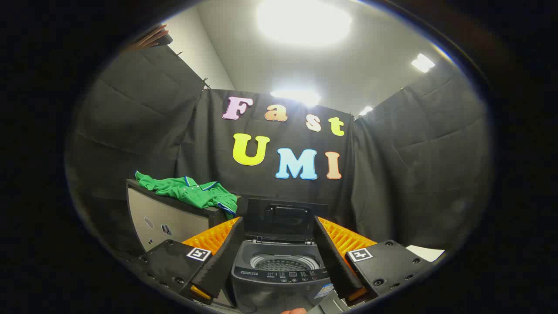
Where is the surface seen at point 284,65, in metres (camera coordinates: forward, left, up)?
(2.006, -0.014, 2.033)

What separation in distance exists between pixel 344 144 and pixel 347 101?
2170 millimetres

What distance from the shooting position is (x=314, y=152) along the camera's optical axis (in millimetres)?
1302

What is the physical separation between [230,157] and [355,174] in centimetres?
113.1

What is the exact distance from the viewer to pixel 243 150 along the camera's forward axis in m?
1.223

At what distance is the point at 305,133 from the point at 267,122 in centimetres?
39.3

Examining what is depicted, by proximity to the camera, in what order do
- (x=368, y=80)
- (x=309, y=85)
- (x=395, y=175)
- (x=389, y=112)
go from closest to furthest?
(x=395, y=175) → (x=389, y=112) → (x=368, y=80) → (x=309, y=85)

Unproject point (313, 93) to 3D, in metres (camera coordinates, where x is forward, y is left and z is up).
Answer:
(2.785, -0.676, 1.758)

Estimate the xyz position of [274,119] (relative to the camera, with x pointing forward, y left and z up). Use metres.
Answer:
(1.371, 0.088, 0.502)

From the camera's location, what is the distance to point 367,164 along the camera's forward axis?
1.157m

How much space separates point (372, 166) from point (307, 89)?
2.441 metres

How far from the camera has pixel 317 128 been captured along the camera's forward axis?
138.8 centimetres

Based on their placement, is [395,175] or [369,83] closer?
[395,175]

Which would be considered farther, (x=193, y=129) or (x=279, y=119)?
(x=279, y=119)

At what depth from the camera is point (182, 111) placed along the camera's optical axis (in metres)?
0.998

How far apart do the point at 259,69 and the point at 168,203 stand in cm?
290.3

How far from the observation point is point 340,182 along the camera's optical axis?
4.164 feet

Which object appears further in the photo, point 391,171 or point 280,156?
point 280,156

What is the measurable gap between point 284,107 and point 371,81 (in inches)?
82.07

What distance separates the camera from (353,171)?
1243 millimetres

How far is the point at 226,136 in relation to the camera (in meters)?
1.212

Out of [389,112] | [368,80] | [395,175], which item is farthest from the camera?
[368,80]

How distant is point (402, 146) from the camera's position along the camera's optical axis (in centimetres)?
83.9
